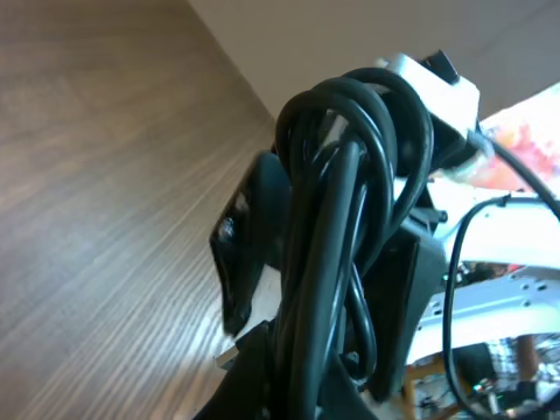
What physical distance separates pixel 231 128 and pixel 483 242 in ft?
1.710

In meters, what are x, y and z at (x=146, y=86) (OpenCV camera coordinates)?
(-0.199, -0.184, 0.568)

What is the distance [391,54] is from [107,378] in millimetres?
754

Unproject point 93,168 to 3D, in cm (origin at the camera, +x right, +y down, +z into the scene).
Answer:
(-20.7, -4.6, 42.6)

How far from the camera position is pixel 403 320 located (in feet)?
0.548

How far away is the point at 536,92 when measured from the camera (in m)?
0.754

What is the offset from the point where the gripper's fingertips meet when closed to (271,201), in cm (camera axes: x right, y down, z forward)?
(-0.5, -3.8, 7.1)

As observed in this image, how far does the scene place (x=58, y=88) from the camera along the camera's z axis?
0.437 metres

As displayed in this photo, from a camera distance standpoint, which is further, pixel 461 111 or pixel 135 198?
pixel 135 198

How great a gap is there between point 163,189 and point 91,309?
19.0 cm

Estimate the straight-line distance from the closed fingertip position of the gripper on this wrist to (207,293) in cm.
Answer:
40.0

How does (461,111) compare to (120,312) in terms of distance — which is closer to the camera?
(461,111)

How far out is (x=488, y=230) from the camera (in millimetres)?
295

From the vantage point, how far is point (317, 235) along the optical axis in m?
0.078

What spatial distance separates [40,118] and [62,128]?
23 mm

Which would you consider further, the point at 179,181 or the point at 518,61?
the point at 518,61

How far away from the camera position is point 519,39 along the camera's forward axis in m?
0.712

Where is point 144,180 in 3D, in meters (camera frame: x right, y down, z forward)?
(-0.170, -0.037, 0.478)

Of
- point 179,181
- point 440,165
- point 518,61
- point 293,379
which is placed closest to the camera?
point 293,379

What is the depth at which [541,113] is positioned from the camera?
2181mm

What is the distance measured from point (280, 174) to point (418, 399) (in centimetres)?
253.1

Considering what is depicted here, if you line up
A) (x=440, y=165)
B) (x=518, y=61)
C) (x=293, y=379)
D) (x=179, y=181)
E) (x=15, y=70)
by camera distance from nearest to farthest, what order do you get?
(x=293, y=379)
(x=440, y=165)
(x=15, y=70)
(x=179, y=181)
(x=518, y=61)

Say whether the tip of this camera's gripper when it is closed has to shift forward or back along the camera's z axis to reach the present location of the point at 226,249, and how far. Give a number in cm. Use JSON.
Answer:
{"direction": "forward", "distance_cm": 9.3}

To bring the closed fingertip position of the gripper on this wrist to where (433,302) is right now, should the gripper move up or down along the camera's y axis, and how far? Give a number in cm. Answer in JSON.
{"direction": "down", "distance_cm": 6.5}

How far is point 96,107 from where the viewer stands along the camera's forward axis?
18.44 inches

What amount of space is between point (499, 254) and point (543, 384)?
1.266 metres

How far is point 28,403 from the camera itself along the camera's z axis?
28.3 centimetres
